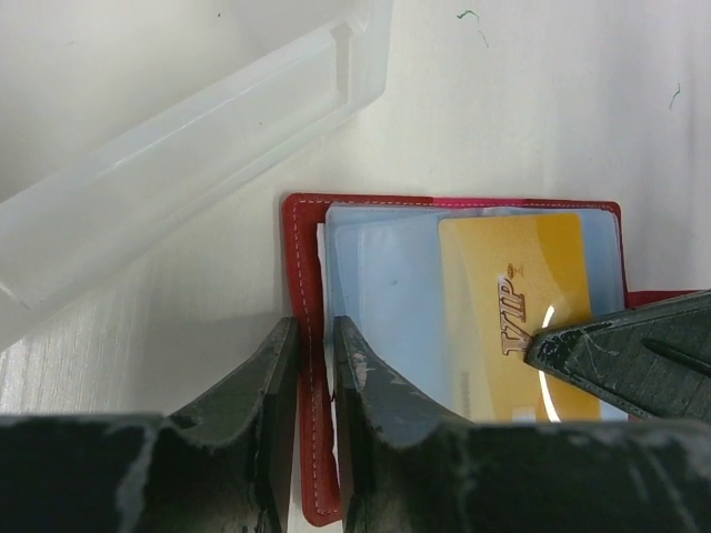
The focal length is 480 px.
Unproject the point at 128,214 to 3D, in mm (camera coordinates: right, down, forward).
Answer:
(-47, -11, 97)

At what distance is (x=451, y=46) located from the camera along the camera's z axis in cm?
18.8

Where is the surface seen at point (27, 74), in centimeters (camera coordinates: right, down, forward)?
(-8.6, -5.0, 11.9)

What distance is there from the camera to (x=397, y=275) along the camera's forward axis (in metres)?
0.163

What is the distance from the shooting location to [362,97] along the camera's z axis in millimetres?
168

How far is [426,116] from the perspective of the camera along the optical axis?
0.591ft

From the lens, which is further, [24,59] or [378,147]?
[378,147]

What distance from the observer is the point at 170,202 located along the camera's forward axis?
0.339 feet

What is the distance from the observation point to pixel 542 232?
0.601 ft

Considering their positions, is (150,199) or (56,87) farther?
(56,87)

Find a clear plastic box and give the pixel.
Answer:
(142, 167)

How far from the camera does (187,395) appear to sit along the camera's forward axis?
0.442ft

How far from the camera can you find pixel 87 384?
4.82 inches

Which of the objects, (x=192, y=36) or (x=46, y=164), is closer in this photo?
(x=46, y=164)

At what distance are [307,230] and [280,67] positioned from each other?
0.187ft

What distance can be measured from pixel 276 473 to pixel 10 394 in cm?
8.3

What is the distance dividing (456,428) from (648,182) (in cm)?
25.2

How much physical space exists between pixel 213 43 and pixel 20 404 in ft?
0.376
